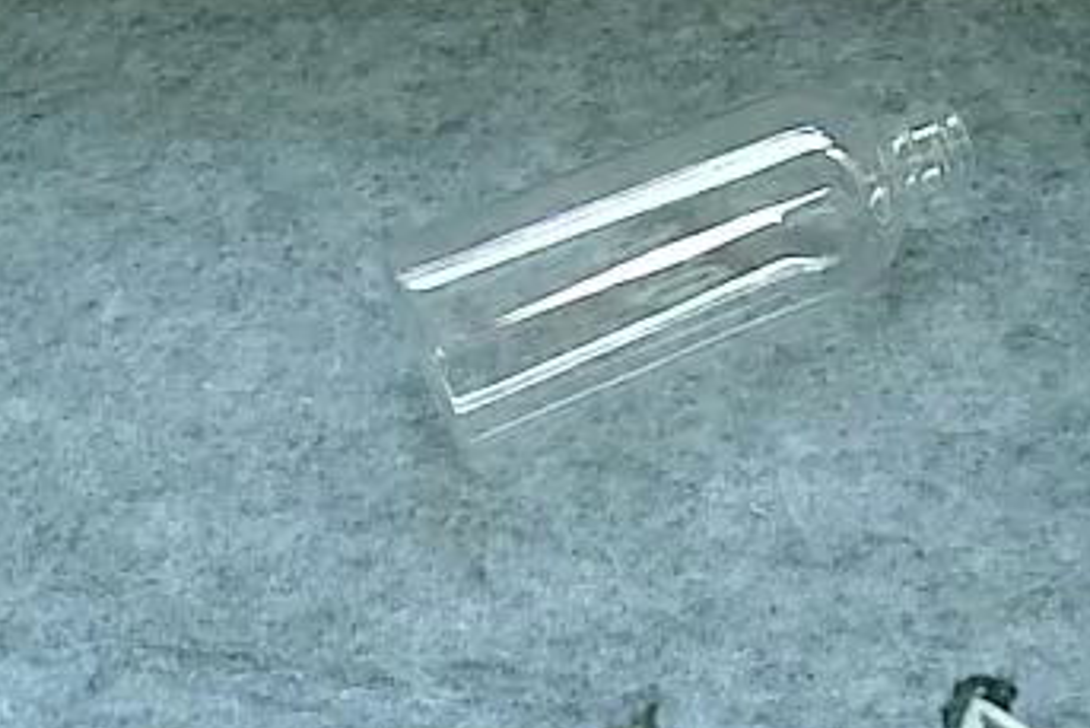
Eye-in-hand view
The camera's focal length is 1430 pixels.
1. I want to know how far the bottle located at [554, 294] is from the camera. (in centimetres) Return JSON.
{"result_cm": 29}
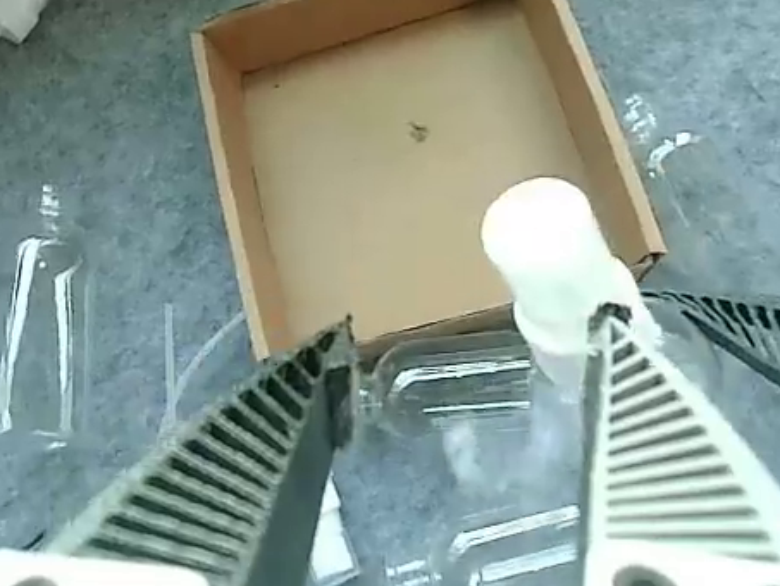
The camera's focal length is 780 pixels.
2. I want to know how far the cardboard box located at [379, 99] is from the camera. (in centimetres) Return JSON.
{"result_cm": 36}
